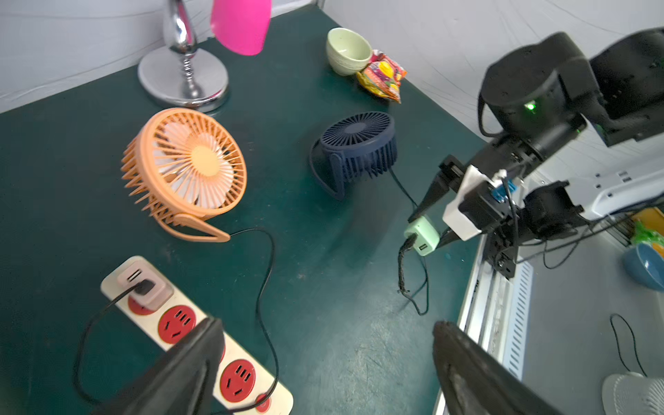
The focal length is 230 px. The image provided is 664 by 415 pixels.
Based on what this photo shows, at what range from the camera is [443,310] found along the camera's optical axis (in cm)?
40.0

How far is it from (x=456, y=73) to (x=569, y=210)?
0.430m

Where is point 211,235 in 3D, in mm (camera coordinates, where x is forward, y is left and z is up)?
(331, 167, -45)

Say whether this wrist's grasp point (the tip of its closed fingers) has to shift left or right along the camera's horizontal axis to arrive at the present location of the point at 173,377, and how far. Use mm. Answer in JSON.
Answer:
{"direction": "left", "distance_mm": 47}

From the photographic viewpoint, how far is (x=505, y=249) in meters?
0.486

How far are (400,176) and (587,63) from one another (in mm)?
318

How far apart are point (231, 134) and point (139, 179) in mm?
195

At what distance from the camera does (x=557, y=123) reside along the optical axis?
23.2 centimetres

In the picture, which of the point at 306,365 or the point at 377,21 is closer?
the point at 306,365

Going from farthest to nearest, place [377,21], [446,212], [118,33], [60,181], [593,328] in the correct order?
[377,21] > [593,328] > [118,33] > [60,181] > [446,212]

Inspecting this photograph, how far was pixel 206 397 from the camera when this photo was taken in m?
0.085

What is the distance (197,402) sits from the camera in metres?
0.082

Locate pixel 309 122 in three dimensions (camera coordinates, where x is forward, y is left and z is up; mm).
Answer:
(485, 42, 153)

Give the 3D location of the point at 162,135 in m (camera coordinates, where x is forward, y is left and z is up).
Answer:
(0.248, 0.178, 0.066)

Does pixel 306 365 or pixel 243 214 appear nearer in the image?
pixel 306 365

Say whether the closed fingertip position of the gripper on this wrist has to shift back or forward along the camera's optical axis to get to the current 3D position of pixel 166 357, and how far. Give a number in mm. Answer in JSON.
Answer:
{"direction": "back", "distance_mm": 20}

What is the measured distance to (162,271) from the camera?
11.67 inches

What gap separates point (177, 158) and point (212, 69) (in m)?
0.261

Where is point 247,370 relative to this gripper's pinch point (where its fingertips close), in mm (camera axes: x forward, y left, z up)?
(160, 90, -124)

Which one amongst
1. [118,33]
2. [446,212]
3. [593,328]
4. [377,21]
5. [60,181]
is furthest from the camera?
[377,21]

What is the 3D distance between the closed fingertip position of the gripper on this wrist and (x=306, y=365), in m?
0.257

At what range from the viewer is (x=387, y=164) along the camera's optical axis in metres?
0.379

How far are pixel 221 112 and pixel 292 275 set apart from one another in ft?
0.993

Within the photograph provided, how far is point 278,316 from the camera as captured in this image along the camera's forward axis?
316 mm

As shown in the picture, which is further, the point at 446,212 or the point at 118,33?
the point at 118,33

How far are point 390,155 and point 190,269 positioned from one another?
330 mm

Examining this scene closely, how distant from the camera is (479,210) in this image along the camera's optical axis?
0.251 meters
